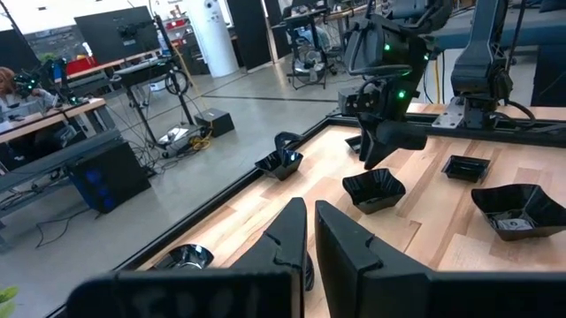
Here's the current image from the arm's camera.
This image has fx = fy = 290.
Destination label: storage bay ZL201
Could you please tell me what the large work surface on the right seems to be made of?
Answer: It seems to be made of light-coloured wood.
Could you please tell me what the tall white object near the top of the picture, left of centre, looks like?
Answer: It looks like a white, rounded column.
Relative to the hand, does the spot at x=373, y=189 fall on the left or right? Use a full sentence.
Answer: The spot at x=373, y=189 is positioned to the gripper's right.
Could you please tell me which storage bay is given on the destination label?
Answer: Storage bay ZL201.
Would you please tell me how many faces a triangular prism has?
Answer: A triangular prism has five faces.
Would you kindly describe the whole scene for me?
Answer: This looks like an indoor robotics workspace, seen from just behind a dark gripper. A robot arm stands over a surface with several black containers on it, while desks, monitors, cables and other equipment fill the background. A person is partly visible at the far left.
